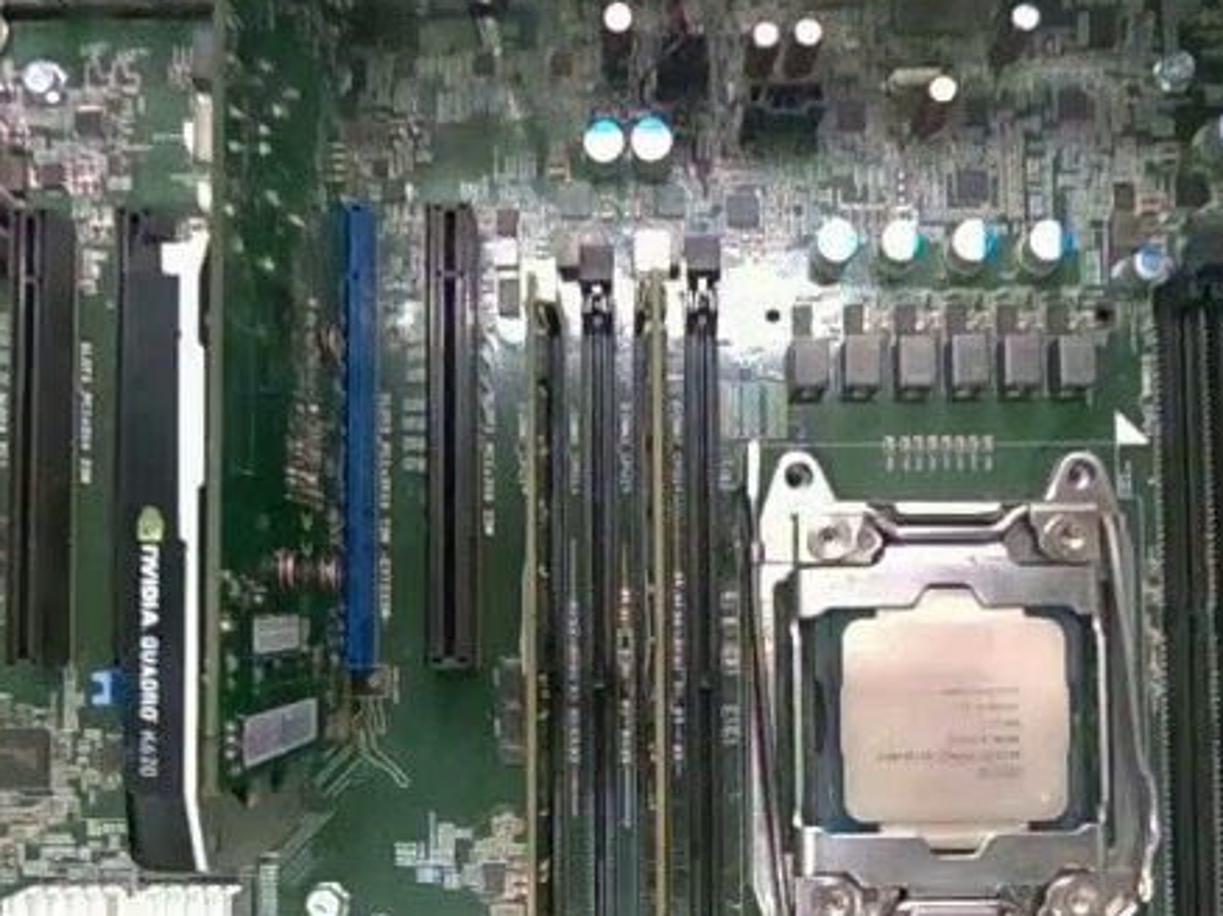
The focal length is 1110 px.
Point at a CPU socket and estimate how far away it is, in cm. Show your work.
Position in the image: (947, 755)
Opposite edges: (752, 715), (1137, 711)
Size in the image = sqrt((1137 - 752)^2 + (715 - 711)^2) = 385 px
Real size: about 7.5 cm
Distance from the camera = focal length * real size / size in the image = 1110 * 7.5 / 385 = 21.6 cm
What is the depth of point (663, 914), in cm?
21.4
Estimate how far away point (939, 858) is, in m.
0.21
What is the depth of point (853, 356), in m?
0.21
